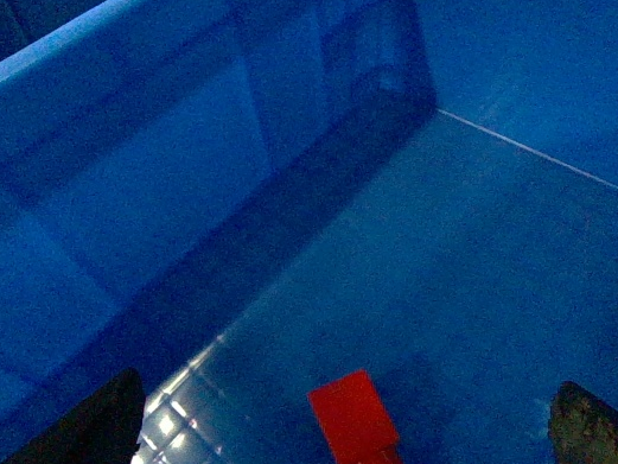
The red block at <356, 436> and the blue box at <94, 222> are 0.167 m apart.
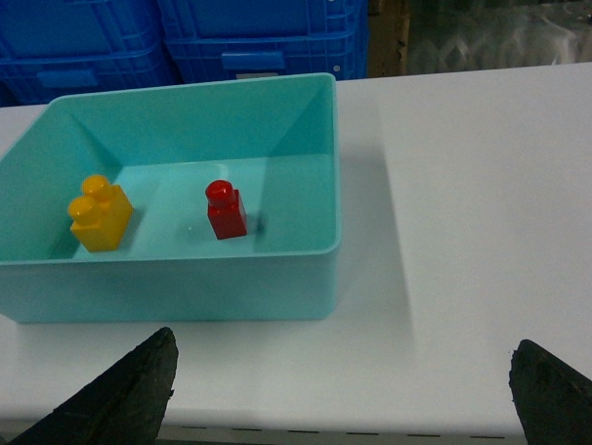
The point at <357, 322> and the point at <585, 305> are 0.184 m apart.
